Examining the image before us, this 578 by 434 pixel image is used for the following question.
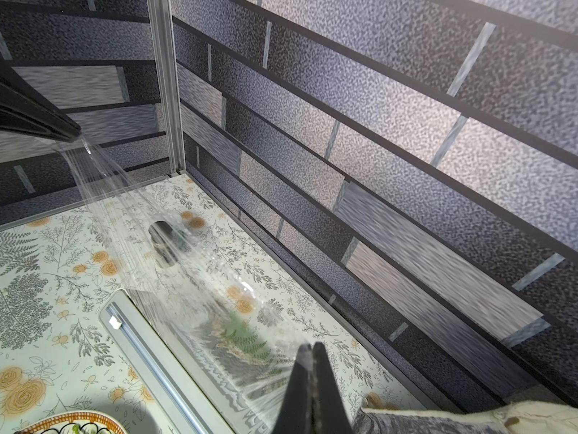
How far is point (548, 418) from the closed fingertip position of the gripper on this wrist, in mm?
332

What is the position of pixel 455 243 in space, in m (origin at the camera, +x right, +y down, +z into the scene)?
(0.266, 0.040, 0.366)

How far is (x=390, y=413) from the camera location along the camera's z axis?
14.07 inches

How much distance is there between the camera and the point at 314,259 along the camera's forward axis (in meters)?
0.599

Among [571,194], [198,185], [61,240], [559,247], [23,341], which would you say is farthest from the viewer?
[198,185]

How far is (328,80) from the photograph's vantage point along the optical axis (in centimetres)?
40.3

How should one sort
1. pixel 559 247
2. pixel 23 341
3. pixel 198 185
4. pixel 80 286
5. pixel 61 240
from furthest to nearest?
pixel 198 185 → pixel 61 240 → pixel 80 286 → pixel 23 341 → pixel 559 247

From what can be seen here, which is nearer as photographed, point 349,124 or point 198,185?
point 349,124

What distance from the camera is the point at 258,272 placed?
61.8cm

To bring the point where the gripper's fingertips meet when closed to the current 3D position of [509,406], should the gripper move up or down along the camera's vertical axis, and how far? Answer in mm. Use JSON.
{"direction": "down", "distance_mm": 121}

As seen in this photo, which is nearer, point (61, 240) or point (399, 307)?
point (399, 307)

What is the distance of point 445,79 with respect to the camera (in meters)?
0.300

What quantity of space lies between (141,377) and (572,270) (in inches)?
24.83

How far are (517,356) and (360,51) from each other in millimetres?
513

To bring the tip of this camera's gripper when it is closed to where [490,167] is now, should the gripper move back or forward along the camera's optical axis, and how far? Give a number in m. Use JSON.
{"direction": "forward", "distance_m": 0.207}

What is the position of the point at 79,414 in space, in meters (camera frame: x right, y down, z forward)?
(-0.293, 0.259, 0.364)

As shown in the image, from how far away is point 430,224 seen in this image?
38.2cm

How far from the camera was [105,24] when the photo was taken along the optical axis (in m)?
0.551

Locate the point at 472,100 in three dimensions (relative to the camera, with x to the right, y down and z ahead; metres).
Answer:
(0.233, -0.138, 0.290)

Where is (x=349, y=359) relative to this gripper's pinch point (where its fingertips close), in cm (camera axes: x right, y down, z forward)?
(12.5, 23.6, 42.0)

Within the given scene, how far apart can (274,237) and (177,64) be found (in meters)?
0.485

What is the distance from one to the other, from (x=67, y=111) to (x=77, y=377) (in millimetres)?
518

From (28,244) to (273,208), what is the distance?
52.0cm

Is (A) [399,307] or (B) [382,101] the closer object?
(B) [382,101]

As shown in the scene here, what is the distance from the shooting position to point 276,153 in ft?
1.794

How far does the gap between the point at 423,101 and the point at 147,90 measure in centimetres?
68.1

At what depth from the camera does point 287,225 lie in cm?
61.9
